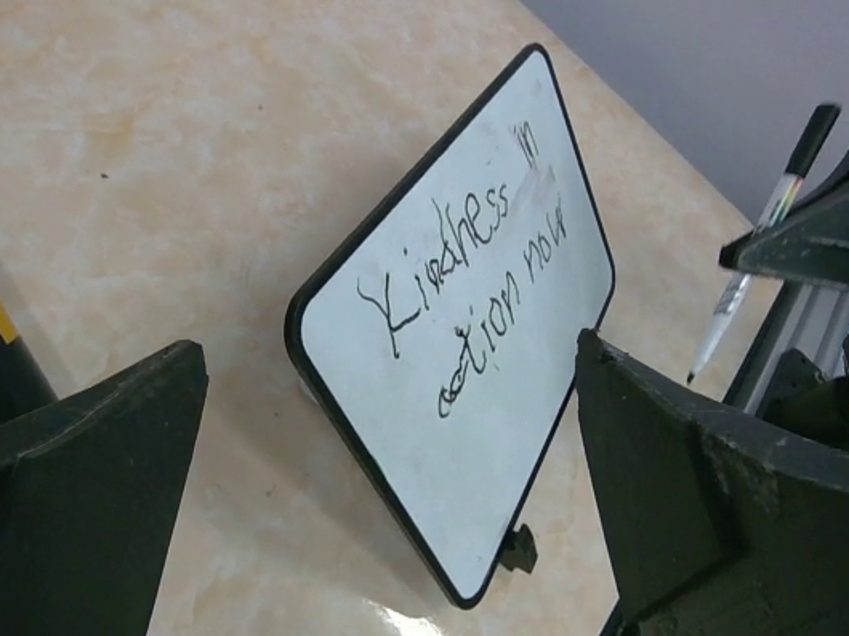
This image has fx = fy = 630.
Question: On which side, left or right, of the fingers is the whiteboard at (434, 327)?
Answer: right

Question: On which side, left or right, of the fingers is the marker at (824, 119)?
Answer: right

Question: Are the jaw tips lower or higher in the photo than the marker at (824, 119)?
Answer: lower

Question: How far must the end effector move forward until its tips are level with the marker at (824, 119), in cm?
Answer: 20.1

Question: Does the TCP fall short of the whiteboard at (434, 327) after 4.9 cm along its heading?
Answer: yes

